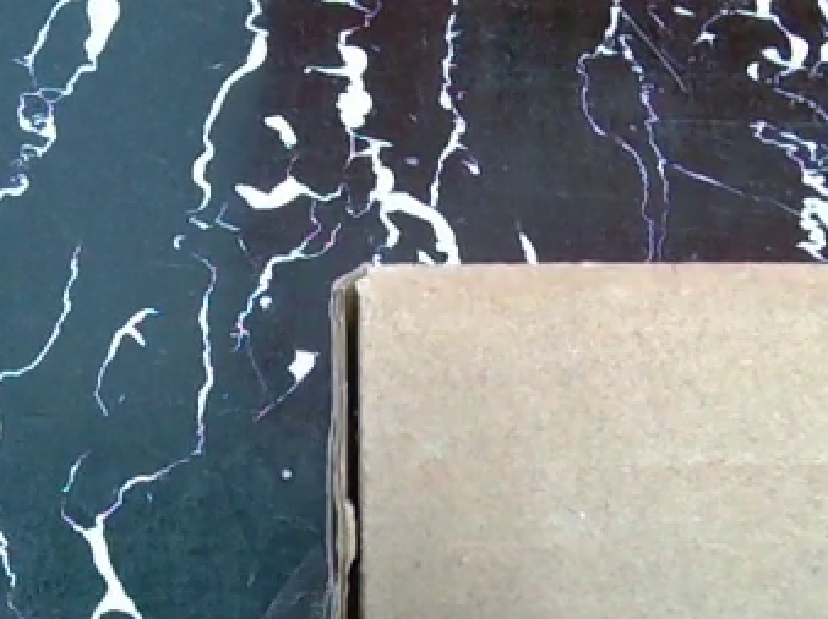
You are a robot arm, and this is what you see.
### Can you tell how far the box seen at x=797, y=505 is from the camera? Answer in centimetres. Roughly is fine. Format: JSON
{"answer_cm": 9}

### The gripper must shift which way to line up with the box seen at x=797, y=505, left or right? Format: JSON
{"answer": "right"}

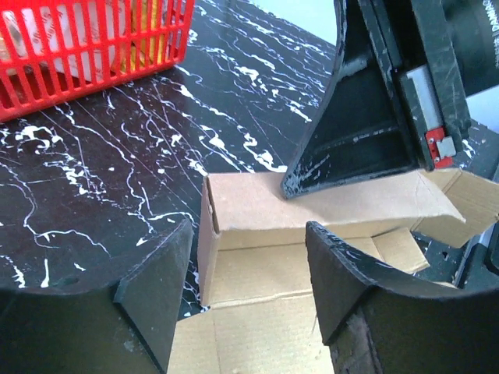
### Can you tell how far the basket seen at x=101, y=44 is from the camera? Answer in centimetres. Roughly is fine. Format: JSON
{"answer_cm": 33}

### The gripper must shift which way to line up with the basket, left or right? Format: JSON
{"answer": "left"}

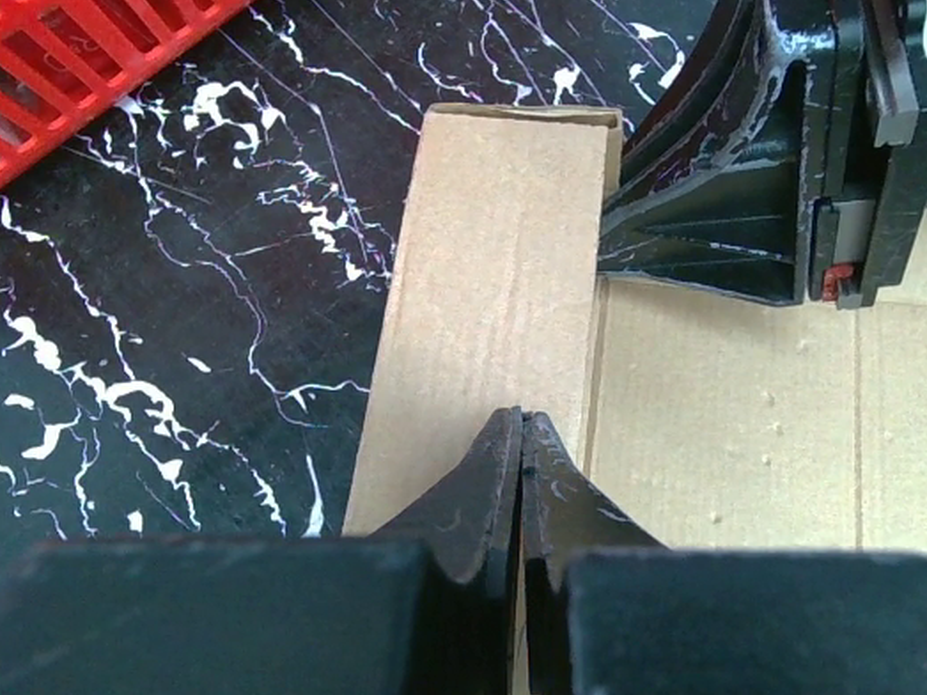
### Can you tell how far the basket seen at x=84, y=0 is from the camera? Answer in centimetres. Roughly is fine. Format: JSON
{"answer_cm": 24}

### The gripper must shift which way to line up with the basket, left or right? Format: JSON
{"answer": "left"}

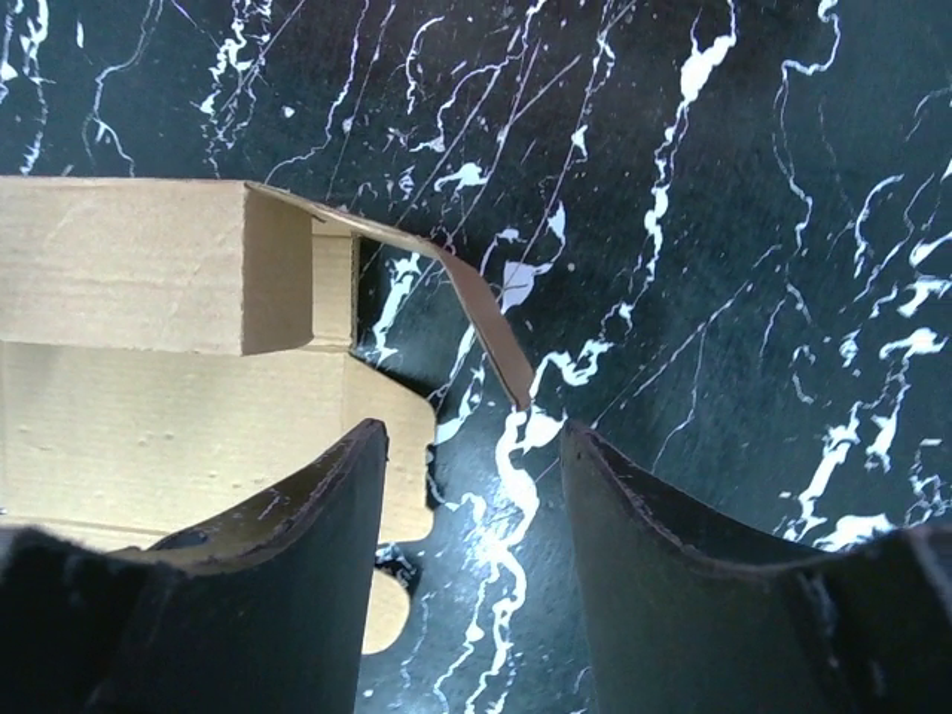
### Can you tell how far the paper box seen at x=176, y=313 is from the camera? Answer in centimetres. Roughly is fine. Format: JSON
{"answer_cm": 16}

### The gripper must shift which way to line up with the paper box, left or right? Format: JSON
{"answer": "left"}

